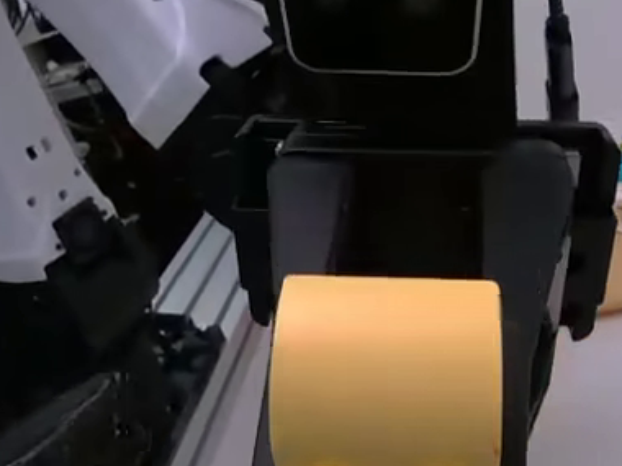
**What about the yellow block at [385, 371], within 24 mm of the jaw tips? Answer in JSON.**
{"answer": true}

